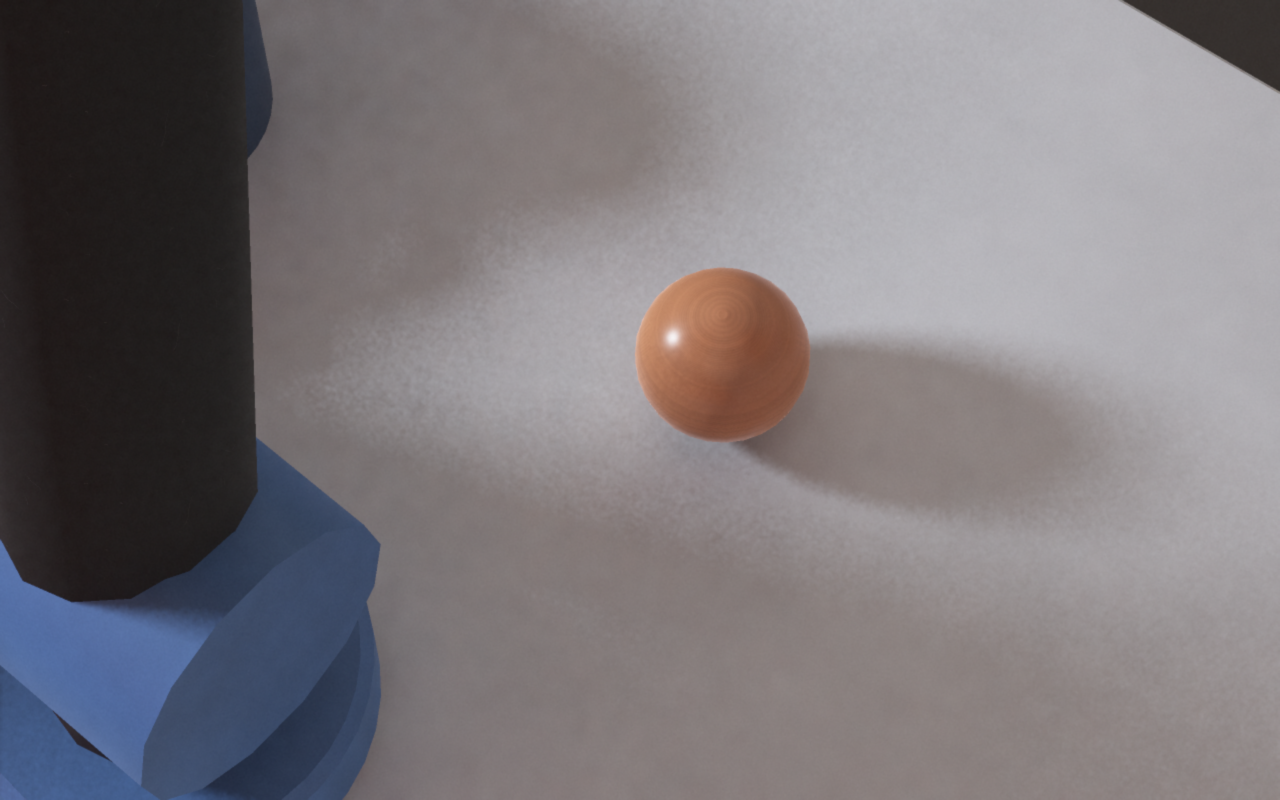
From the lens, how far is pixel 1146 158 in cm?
133.2

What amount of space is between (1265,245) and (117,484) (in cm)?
45.1

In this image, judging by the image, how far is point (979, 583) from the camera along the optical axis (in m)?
1.263

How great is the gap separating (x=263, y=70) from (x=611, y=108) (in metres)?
0.120

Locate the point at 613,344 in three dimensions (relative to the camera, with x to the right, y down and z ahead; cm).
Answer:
(-0.9, -1.8, 130.4)

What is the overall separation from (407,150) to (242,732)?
26.2cm

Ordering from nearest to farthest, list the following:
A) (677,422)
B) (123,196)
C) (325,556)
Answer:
(123,196), (325,556), (677,422)

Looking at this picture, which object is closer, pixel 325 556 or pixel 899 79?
pixel 325 556

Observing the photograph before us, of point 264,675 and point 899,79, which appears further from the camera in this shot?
point 899,79

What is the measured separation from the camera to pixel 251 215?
132.7 cm

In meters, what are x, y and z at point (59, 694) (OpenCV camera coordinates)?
(-0.165, 0.084, 1.116)

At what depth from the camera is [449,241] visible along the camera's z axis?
132.2 cm

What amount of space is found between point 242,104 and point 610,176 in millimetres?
393

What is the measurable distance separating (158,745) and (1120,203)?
0.404m

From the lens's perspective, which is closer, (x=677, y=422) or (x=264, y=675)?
(x=264, y=675)

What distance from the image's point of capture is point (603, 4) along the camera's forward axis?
136.2cm

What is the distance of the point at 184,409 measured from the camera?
1.020 meters

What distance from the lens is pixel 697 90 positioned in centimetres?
134.6

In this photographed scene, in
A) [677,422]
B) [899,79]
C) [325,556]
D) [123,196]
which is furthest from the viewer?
[899,79]

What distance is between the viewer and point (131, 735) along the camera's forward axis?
1.098m

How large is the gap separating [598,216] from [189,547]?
0.943 feet

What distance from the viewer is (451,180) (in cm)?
133.2

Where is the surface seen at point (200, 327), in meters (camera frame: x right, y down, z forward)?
(-0.112, -0.018, 0.996)
